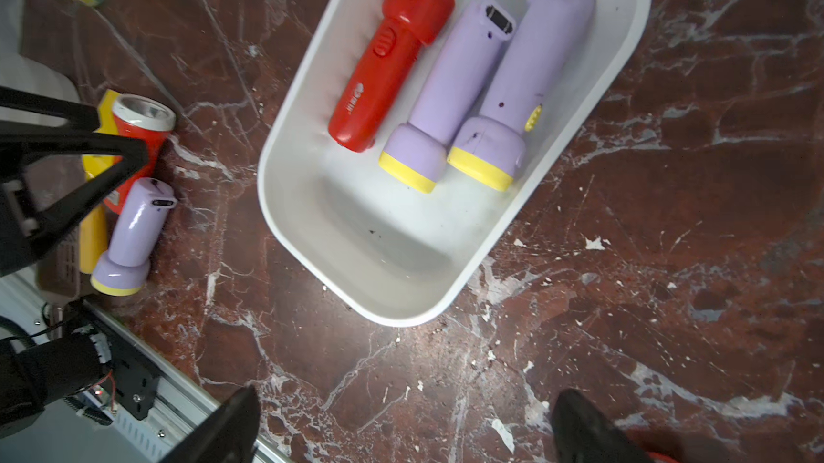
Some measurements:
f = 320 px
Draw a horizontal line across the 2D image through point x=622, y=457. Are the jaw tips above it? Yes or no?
Yes.
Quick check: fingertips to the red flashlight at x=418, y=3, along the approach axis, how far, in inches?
Around 7.1 inches.
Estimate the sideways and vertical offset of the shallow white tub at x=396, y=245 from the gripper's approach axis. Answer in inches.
Left 0.3 inches and down 2.1 inches.
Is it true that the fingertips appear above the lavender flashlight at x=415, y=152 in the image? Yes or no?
No.
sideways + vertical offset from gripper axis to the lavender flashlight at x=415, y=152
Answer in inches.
Right 0.3 inches and up 1.1 inches.
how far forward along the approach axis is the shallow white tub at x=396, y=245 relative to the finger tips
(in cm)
Around 17.2 centimeters.
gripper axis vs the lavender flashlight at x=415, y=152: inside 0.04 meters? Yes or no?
Yes.
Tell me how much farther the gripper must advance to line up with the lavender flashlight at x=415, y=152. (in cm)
Around 15.0 centimeters.
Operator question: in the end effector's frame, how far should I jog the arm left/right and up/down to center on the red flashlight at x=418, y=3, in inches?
Right 0.3 inches and up 4.4 inches.
